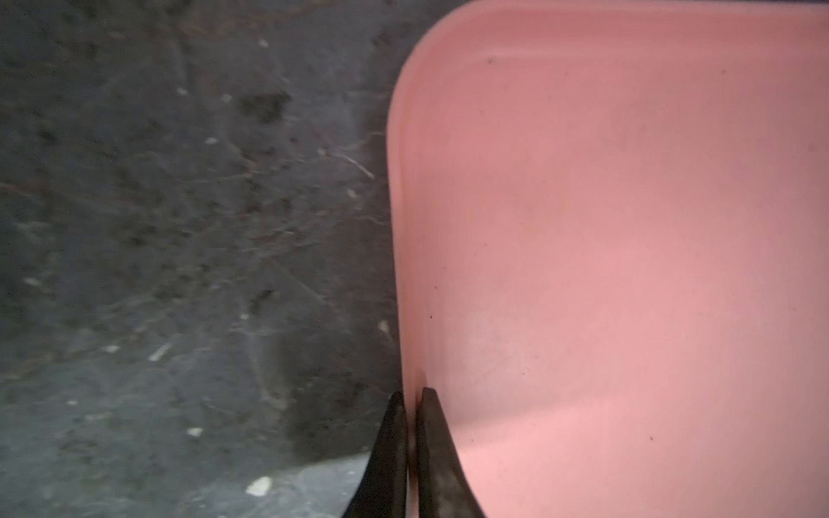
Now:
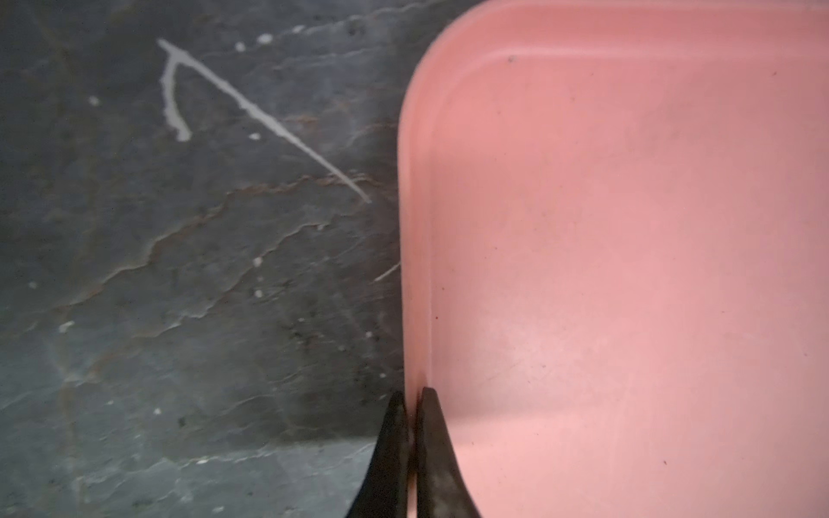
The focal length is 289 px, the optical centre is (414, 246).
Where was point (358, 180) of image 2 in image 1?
moved
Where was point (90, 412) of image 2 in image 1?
out of view
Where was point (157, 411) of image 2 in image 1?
out of view
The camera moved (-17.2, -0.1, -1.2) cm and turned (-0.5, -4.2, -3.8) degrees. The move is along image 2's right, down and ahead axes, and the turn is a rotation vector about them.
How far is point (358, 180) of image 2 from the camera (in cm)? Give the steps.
Same point in image 1: it moved, so can't triangulate
Estimated depth ≈ 8.6 cm
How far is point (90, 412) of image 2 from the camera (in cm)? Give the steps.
Same point in image 1: out of view, so can't triangulate
Estimated depth ≈ 9.5 cm
